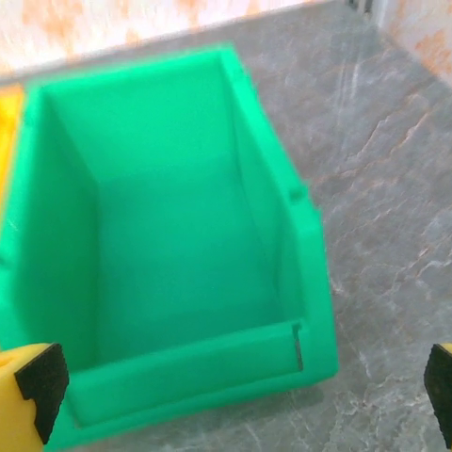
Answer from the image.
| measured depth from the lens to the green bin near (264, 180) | 17.0 cm |
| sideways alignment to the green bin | right: 0.9 cm |
